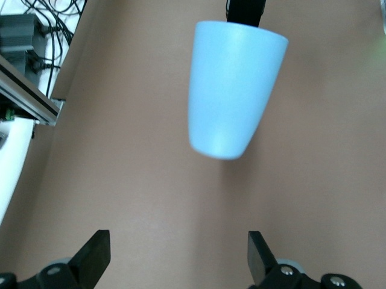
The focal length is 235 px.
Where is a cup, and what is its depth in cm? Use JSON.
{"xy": [232, 90], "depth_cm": 24.8}
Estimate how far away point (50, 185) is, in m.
0.53
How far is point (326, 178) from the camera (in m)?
0.56
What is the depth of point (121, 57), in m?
0.65
